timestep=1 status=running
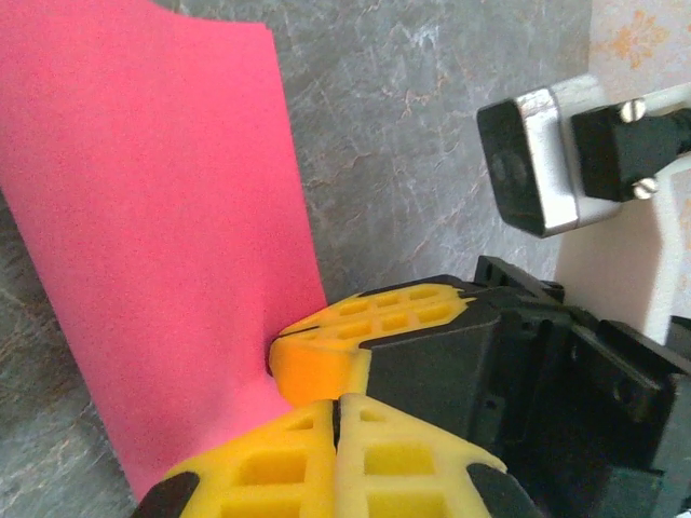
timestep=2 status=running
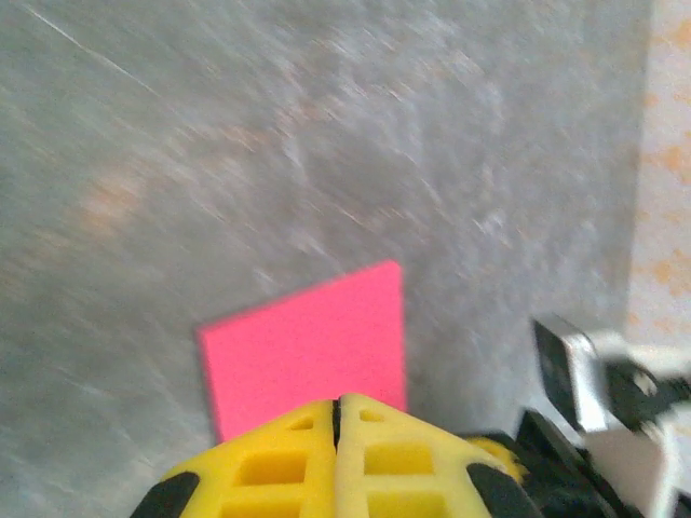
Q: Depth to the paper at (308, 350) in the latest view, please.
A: 6.2 in
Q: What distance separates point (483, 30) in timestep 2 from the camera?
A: 8.7 in
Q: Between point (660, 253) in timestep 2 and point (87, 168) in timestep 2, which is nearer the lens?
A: Point (87, 168) in timestep 2
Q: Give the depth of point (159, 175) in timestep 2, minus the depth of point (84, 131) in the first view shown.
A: 0.9 in
